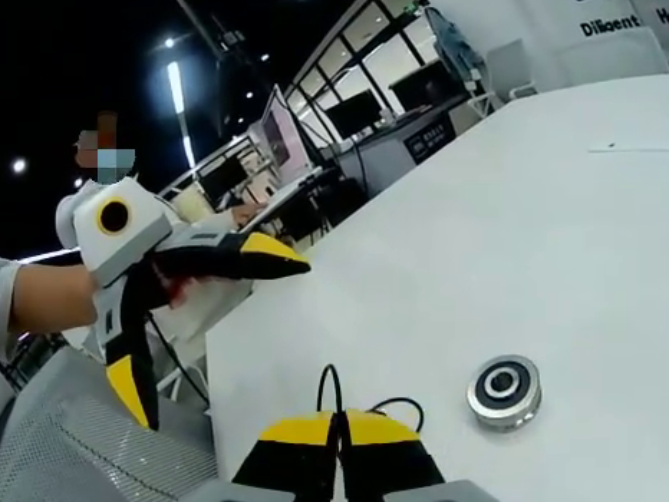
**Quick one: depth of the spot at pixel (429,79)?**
2655 mm

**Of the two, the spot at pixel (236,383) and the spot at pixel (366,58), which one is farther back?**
The spot at pixel (366,58)

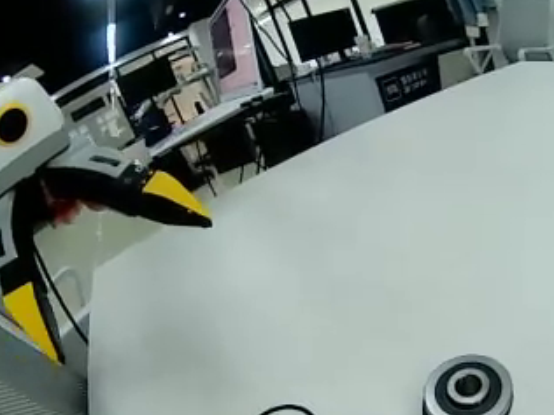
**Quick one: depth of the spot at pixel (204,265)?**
392 mm

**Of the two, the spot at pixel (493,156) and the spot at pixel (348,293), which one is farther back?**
The spot at pixel (493,156)

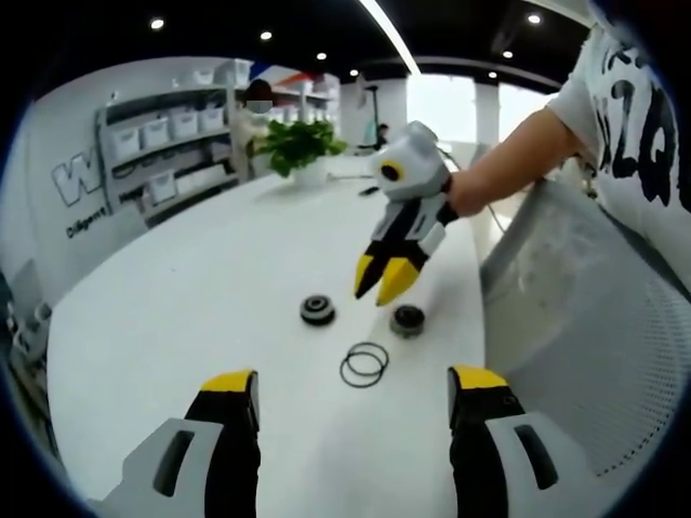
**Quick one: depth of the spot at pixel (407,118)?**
4135 mm

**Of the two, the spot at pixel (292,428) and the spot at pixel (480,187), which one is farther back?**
The spot at pixel (480,187)

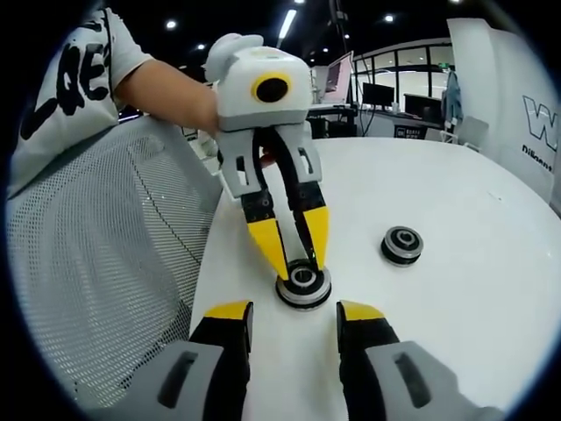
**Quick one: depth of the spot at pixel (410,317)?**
105 mm

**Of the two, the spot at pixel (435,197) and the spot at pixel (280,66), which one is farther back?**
The spot at pixel (435,197)

